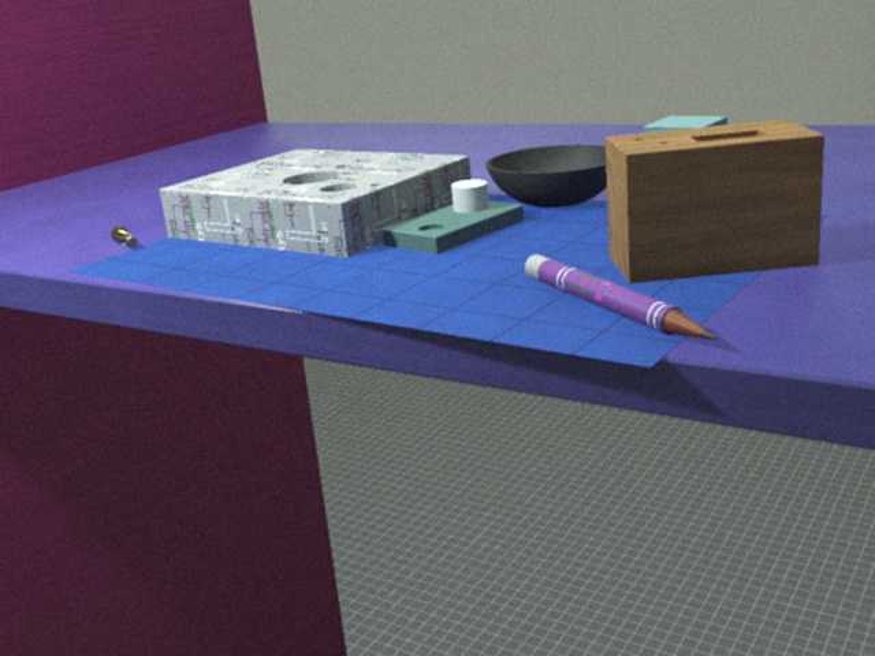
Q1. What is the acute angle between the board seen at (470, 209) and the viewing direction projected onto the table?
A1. around 44°

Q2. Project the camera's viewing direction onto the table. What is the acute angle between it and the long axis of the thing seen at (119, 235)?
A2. around 30°

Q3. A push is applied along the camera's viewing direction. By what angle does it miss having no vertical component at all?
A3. around 20°

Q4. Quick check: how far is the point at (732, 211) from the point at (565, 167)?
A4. around 251 mm

